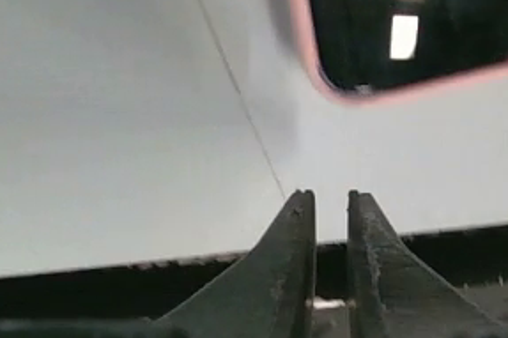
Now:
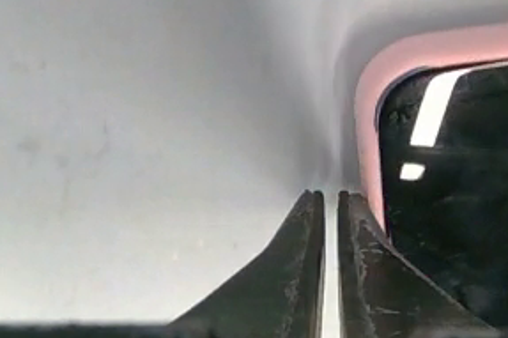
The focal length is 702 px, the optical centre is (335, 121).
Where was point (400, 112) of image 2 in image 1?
moved
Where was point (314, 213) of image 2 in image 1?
on the gripper
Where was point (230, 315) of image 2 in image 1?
on the gripper
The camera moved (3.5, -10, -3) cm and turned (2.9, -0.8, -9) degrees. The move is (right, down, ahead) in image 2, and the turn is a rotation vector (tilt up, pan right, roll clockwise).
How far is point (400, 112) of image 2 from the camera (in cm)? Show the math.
Same point in image 1: it moved, so can't triangulate
Estimated depth: about 13.4 cm
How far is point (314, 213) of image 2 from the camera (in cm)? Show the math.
Same point in image 1: it moves with the camera, so can't triangulate
Estimated depth: about 13.6 cm
